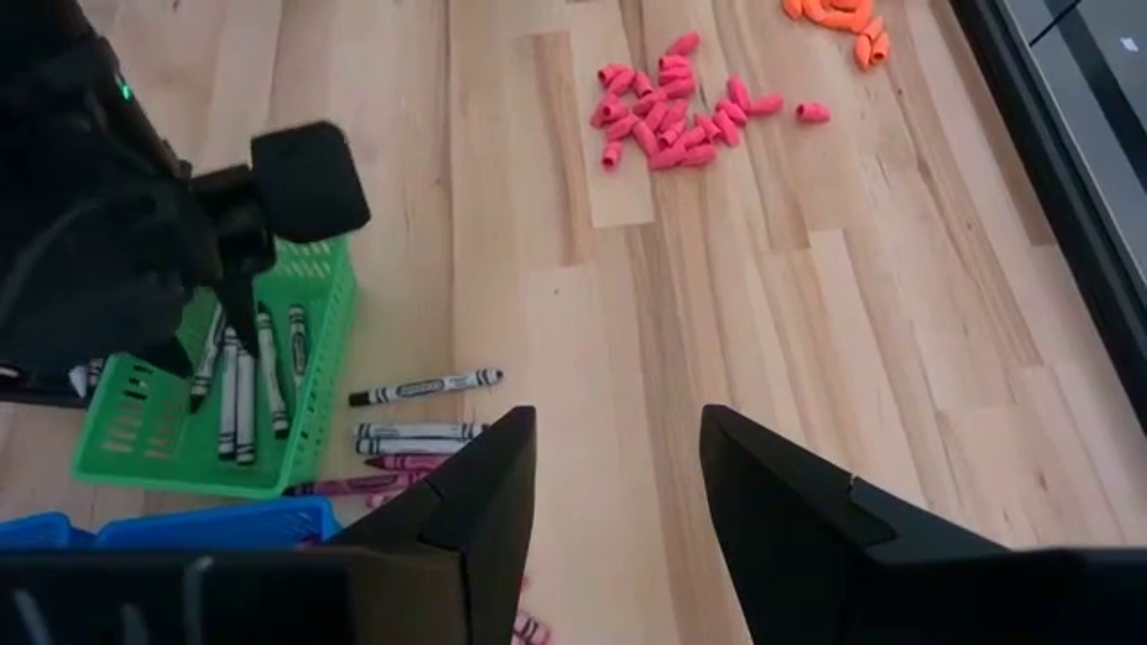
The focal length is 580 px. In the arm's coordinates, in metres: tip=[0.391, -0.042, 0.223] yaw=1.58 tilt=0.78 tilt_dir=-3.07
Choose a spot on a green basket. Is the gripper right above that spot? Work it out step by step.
Green basket: at (149, 447)
Where the gripper would land: (609, 529)
Offset right in the image ≈ -0.257 m
Offset up in the image ≈ 0.039 m
Image right, in the arm's axes = (cos(yaw), sin(yaw)) = (cos(1.58), sin(1.58)) = (-0.009, 1.000)
Image up, in the arm's axes = (-sin(yaw), cos(yaw)) = (-1.000, -0.009)
Move = offset right * image right + offset up * image up = -0.257 * (-0.009, 1.000) + 0.039 * (-1.000, -0.009) = (-0.037, -0.257) m
Goal = tip + move = (0.391, -0.042) + (-0.037, -0.257) = (0.354, -0.299) m
Length of the move = sqrt((-0.037)^2 + (-0.257)^2) = 0.260 m
Lined up (within 0.02 m)? 0.260 >= 0.02, so no
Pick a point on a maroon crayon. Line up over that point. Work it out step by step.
Maroon crayon: at (380, 481)
Where the gripper would land: (609, 529)
Offset right in the image ≈ -0.127 m
Offset up in the image ≈ 0.024 m
Image right, in the arm's axes = (cos(yaw), sin(yaw)) = (cos(1.58), sin(1.58)) = (-0.009, 1.000)
Image up, in the arm's axes = (-sin(yaw), cos(yaw)) = (-1.000, -0.009)
Move = offset right * image right + offset up * image up = -0.127 * (-0.009, 1.000) + 0.024 * (-1.000, -0.009) = (-0.023, -0.127) m
Goal = tip + move = (0.391, -0.042) + (-0.023, -0.127) = (0.368, -0.169) m
Length of the move = sqrt((-0.023)^2 + (-0.127)^2) = 0.129 m
Lined up to begin with (within 0.02 m)? 0.129 >= 0.02, so no
